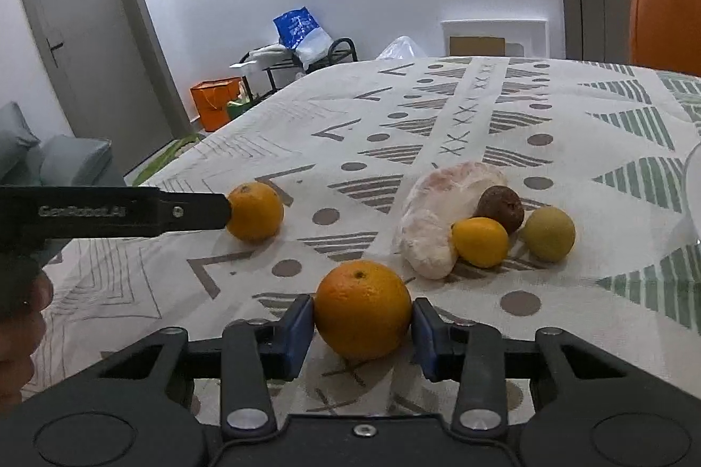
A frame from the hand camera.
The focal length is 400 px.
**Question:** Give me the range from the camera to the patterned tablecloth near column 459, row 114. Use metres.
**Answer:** 0.318 m.

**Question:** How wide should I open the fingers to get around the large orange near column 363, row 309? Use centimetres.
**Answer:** 3.6 cm.

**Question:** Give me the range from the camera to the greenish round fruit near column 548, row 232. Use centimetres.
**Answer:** 17.5 cm.

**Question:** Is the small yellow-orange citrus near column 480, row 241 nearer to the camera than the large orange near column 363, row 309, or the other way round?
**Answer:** The large orange.

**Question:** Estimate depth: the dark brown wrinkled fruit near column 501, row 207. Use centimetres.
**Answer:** 19.5 cm.

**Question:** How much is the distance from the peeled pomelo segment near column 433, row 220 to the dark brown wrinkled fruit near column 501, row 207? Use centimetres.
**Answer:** 3.6 cm.

